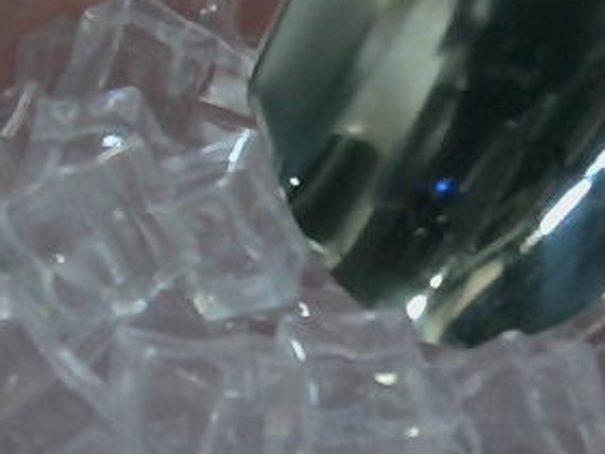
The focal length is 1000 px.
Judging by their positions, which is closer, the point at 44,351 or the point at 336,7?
the point at 44,351

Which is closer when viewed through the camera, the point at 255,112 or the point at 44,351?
the point at 44,351

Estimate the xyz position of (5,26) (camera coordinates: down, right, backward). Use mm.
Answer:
(-42, -63, -218)

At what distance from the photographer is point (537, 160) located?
0.179 meters

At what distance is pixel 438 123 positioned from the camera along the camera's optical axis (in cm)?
18.4

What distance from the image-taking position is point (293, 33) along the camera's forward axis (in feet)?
0.647

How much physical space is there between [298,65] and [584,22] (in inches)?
2.17

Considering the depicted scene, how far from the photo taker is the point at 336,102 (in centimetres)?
19.1

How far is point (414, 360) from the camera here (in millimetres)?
152

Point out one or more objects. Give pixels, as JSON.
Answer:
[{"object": "ice", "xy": [300, 409]}]

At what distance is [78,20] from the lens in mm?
228

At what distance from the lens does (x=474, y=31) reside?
0.180m

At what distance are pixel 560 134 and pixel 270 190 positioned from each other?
52 mm

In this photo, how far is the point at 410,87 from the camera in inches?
7.29

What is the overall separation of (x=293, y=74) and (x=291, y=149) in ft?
0.082

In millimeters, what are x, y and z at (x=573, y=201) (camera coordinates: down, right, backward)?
(-5, 48, -177)

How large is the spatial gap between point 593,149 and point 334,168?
0.046 metres
